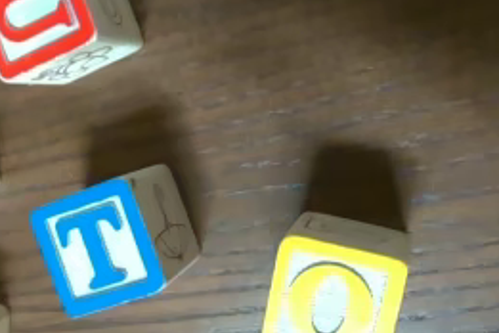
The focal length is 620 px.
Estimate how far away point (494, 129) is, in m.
0.157
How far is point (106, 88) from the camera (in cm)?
18.2
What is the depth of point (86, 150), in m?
0.186
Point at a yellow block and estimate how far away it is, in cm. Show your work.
Position in the image: (325, 268)
Edge pixels: (272, 290), (397, 322)
Size in the image = √((397 − 272)² + (322 − 290)²) = 129 px
Physical size ≈ 2.9 cm
Depth = focal length × physical size ÷ size in the image = 620 × 2.9 ÷ 129 = 13.9 cm
